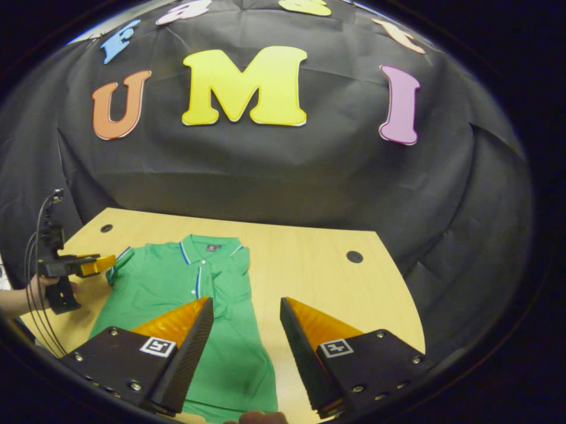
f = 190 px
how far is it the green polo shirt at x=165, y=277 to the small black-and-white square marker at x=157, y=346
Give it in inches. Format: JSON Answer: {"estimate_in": 15.4}
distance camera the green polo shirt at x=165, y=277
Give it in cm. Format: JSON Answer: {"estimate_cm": 35.7}
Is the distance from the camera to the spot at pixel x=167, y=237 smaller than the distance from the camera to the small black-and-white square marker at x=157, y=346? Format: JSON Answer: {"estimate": false}
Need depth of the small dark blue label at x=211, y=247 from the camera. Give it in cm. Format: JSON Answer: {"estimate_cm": 49.7}
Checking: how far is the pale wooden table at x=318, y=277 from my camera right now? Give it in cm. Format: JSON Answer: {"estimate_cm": 44.2}
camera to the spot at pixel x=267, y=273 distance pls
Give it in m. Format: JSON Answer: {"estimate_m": 0.438}
